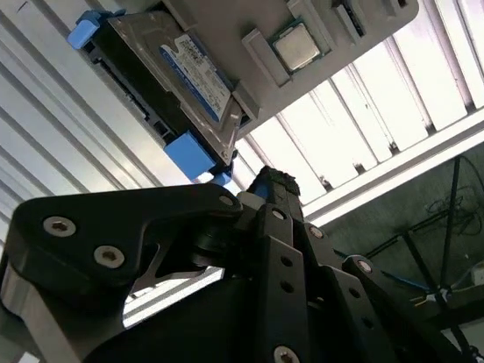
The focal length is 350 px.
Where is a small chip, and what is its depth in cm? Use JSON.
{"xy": [295, 47], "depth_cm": 30.5}
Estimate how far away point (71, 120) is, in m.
0.367
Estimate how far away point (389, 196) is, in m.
1.338
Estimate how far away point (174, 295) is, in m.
0.496
